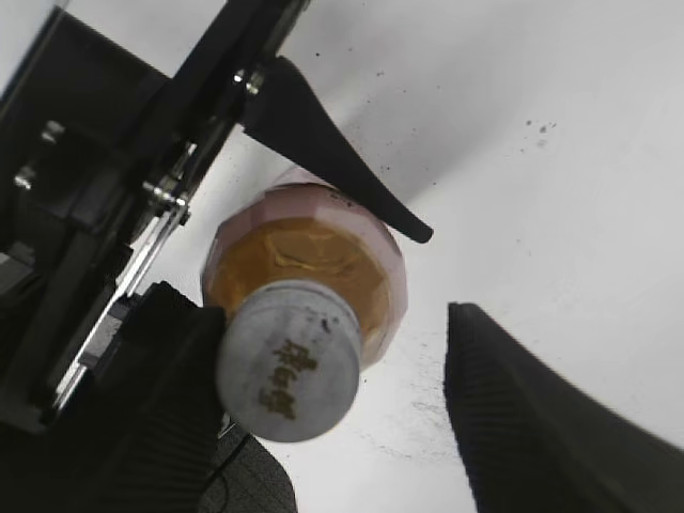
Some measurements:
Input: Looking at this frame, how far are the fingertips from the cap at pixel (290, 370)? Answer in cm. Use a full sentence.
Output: The straight-line distance between the gripper tips and the cap at pixel (290, 370) is 2.0 cm.
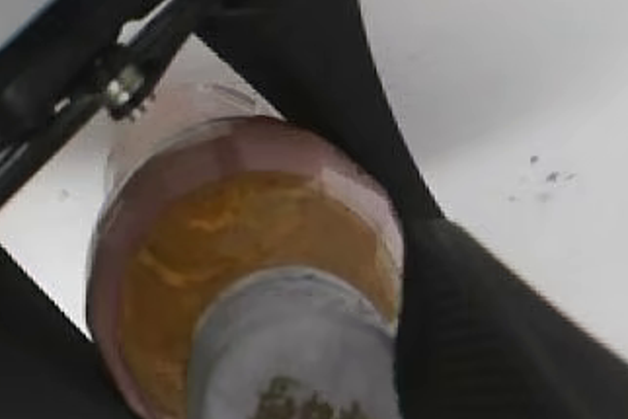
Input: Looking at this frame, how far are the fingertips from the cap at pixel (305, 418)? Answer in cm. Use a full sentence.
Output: The straight-line distance between the gripper tips and the cap at pixel (305, 418) is 2.1 cm.
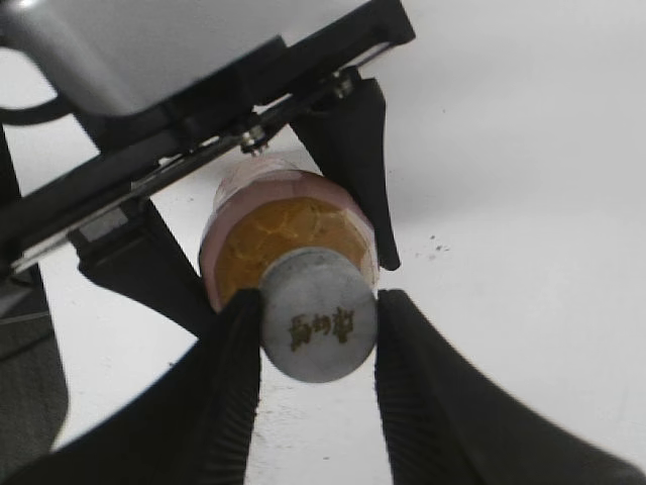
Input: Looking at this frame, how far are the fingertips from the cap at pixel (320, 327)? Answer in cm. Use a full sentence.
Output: The straight-line distance between the gripper tips and the cap at pixel (320, 327) is 0.9 cm.
